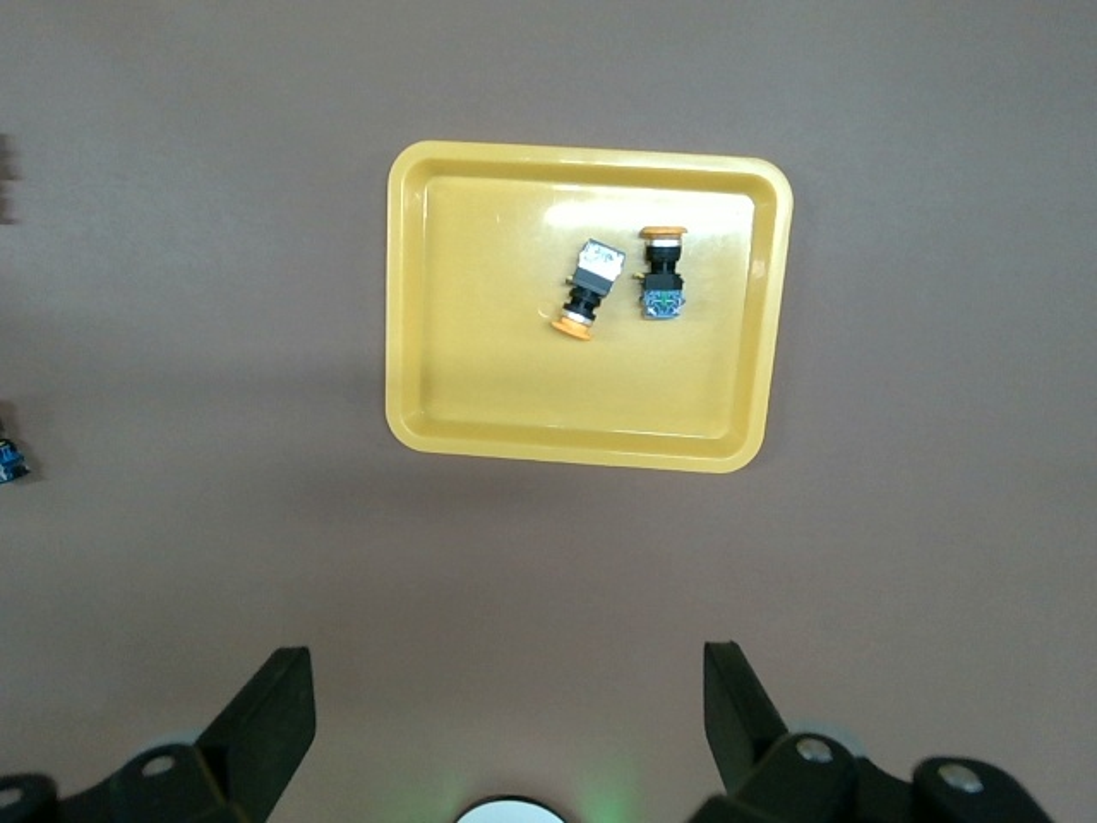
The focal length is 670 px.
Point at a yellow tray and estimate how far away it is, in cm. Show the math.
Location: (575, 451)
Endpoints: (385, 294), (779, 318)
Apparent size = √((779 - 385)² + (318 - 294)²) = 395 px
Real size ≈ 33.4 cm
Distance from the camera = focal length · real size / apparent size = 670 · 33.4 / 395 = 56.7 cm
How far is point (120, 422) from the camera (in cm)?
63.6
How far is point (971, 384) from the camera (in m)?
0.57
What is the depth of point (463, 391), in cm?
60.8
